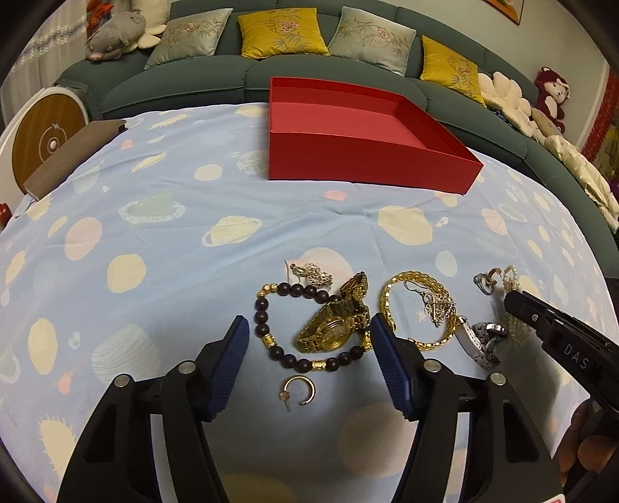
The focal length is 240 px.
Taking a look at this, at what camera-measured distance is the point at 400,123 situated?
0.359 metres

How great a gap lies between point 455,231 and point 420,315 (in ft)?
0.364

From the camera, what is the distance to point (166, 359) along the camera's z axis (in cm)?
11.1

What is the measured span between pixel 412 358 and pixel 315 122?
0.325 metres

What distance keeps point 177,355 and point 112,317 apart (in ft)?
0.193

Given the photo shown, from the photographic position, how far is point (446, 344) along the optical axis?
0.453ft

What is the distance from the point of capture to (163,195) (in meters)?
0.186

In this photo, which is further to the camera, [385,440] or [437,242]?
[437,242]

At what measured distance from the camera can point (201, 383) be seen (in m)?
0.068

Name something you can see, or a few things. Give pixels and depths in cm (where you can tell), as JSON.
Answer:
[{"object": "dark bead bracelet", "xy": [262, 317]}, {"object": "brown notebook", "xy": [74, 155]}, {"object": "silver earring", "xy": [315, 275], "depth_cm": 15.6}, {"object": "gold watch", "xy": [337, 321], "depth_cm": 12.4}, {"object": "empty red box", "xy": [364, 147], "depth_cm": 19.2}, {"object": "gold hoop earring", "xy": [299, 391]}]

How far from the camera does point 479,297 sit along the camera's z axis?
163 mm

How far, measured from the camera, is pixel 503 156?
81.9 cm

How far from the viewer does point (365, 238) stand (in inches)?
7.17

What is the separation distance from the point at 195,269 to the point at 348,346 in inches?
4.33

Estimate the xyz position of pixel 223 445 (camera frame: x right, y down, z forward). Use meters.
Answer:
(-0.045, 0.095, 0.090)

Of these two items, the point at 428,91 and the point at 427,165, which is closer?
the point at 427,165

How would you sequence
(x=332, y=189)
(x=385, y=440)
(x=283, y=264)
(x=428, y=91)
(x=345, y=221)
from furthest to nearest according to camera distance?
(x=428, y=91) > (x=332, y=189) > (x=345, y=221) > (x=283, y=264) > (x=385, y=440)

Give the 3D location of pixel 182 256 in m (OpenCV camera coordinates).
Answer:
(-0.090, -0.002, 0.152)
